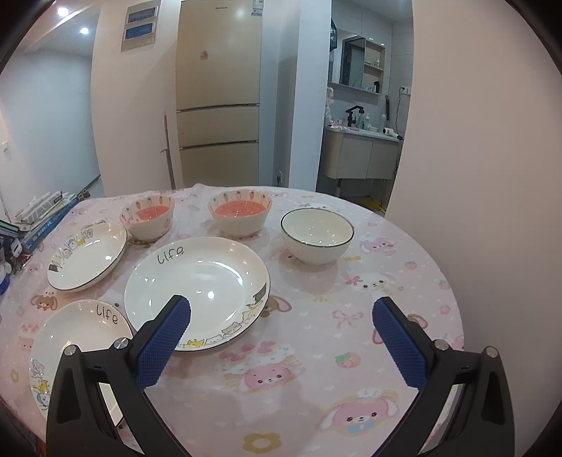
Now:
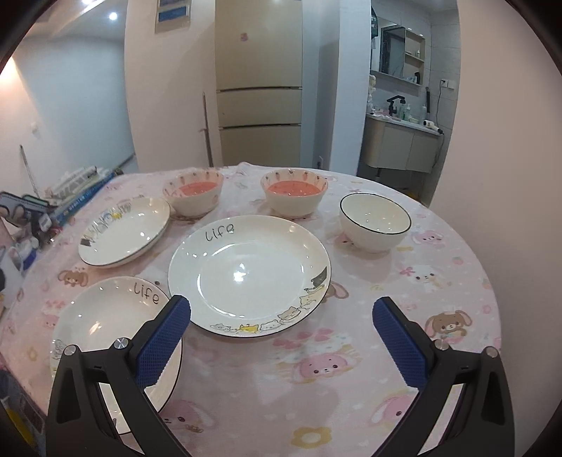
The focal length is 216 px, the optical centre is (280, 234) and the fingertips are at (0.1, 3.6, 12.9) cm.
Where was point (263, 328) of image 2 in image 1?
[208, 343]
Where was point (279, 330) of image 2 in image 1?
[221, 343]
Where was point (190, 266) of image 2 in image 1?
[143, 289]
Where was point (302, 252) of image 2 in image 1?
[243, 270]
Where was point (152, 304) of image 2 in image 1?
[112, 324]
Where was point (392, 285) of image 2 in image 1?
[337, 296]
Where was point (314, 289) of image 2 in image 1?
[255, 305]
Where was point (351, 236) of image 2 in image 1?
[293, 251]
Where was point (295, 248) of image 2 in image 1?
[238, 266]
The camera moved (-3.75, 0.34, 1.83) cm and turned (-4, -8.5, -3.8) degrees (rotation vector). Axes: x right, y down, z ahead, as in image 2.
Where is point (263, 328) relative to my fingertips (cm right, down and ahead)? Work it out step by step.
In image 1: (208, 343)
Lens distortion: too large to triangulate
Estimated depth ≈ 20.3 cm
Right of the camera ≈ -1.7 cm
Down from the camera ≈ 9.5 cm
Offset = (right, down, depth) - fingertips = (-1.7, 9.5, 20.3) - (0.1, 3.6, 12.9) = (-1.8, 5.9, 7.4) cm
Between the fingers? no
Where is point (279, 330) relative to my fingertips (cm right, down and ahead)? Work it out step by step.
In image 1: (221, 343)
Lens distortion: too large to triangulate
Estimated depth ≈ 18.8 cm
Right of the camera ≈ 0.0 cm
Down from the camera ≈ 8.9 cm
Offset = (right, down, depth) - fingertips = (0.0, 8.9, 18.8) - (0.1, 3.6, 12.9) = (-0.1, 5.3, 5.9) cm
Between the fingers? no
